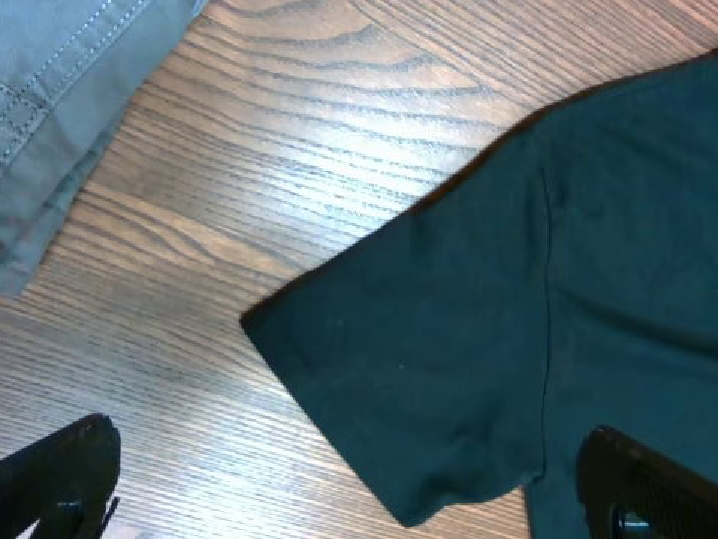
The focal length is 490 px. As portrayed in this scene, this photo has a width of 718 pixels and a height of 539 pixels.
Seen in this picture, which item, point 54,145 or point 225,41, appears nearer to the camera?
point 54,145

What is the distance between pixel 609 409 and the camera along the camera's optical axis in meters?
0.310

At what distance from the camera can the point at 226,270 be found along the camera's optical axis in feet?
0.790

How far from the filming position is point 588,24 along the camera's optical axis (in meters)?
0.264

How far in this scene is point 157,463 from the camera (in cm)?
24.8

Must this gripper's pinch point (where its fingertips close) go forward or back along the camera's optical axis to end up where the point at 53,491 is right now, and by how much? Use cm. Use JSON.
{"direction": "back", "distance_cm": 2.1}

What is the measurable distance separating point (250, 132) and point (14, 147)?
0.326ft

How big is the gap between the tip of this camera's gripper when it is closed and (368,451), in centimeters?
19.1

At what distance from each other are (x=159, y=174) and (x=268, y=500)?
7.17 inches

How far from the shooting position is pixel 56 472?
0.075 m

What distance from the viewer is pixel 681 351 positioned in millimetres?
315

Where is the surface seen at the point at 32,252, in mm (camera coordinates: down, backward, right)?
(-7, -197, -135)

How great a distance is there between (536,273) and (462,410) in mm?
90

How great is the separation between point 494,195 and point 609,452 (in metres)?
0.197

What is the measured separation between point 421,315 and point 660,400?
0.598ft

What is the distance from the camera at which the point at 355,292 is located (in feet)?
0.844

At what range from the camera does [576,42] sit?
0.264 meters

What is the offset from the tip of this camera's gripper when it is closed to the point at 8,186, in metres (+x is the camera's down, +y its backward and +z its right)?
(-0.062, -0.068, -0.118)

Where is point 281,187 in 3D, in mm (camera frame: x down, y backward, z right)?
(-40, -241, -38)

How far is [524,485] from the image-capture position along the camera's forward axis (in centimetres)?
30.3

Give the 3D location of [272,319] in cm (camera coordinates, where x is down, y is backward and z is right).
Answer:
(2.6, -25.0, -4.4)

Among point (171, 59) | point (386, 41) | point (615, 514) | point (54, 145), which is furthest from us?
point (386, 41)

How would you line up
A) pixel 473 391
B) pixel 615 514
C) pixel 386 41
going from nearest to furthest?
1. pixel 615 514
2. pixel 386 41
3. pixel 473 391

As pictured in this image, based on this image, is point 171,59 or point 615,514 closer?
point 615,514

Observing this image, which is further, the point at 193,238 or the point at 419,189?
the point at 419,189

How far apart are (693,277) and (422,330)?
0.600 ft

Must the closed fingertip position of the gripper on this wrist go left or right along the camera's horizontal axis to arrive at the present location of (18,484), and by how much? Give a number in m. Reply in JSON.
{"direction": "left", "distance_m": 0.045}
